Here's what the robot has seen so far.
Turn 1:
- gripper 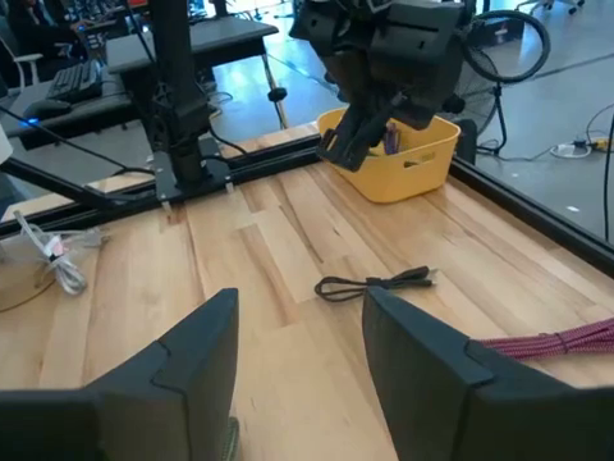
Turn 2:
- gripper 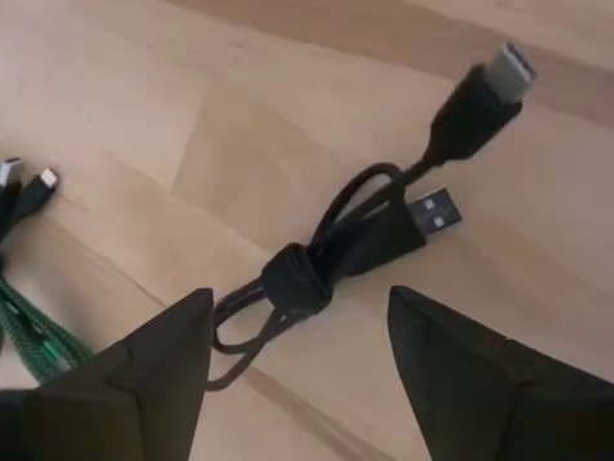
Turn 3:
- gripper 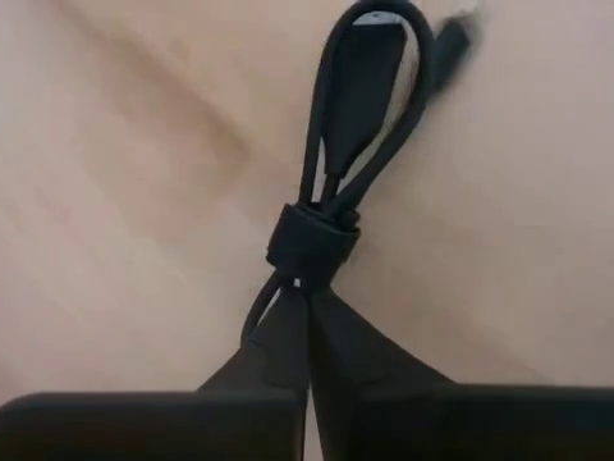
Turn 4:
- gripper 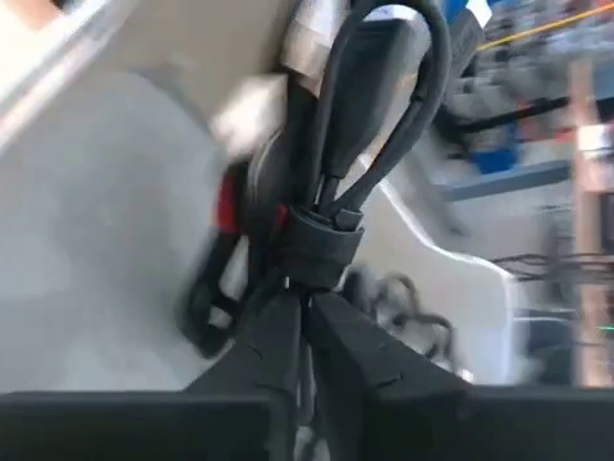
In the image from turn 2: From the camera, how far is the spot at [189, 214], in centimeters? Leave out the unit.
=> 16.1
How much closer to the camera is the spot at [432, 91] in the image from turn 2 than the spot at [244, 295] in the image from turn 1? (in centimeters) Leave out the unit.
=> 34.3
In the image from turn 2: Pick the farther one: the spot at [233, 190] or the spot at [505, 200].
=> spot at [233, 190]
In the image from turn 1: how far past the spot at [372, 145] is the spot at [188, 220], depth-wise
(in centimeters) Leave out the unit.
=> 13.6
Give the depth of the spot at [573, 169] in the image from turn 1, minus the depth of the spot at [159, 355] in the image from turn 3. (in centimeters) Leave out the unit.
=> 202.6
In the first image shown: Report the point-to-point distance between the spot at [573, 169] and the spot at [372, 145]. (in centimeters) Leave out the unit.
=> 208.2
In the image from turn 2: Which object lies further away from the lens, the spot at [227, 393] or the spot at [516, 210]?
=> spot at [227, 393]
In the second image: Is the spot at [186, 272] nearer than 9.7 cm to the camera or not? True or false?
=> False.
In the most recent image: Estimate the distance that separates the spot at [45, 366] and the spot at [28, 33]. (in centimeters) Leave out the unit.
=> 10.4
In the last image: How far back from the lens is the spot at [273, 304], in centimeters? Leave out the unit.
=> 9.2
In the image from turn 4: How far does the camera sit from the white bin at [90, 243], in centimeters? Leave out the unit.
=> 13.1
